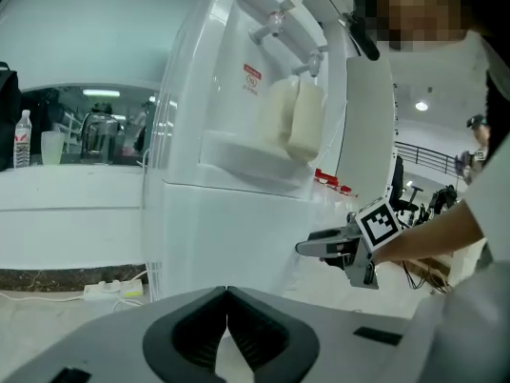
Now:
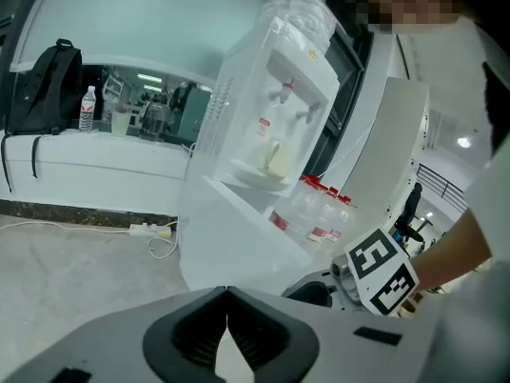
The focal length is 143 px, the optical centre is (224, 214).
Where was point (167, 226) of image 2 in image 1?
[136, 279]
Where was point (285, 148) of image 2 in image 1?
[310, 91]
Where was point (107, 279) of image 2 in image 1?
hidden
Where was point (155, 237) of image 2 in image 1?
[120, 301]
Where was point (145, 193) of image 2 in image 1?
[92, 239]
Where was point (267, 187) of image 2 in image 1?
[284, 183]
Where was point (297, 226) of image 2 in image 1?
hidden
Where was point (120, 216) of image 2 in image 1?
[69, 277]
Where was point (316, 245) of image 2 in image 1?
hidden
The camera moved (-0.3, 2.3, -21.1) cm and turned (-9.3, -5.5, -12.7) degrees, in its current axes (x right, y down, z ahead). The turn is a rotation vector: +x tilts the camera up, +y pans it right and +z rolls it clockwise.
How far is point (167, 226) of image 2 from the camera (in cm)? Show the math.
In image 1: (136, 279)
Lens distortion: too large to triangulate
Depth by eye ≈ 66.8 cm
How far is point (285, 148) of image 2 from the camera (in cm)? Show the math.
In image 1: (310, 91)
Lens distortion: too large to triangulate
Depth by eye ≈ 30.0 cm
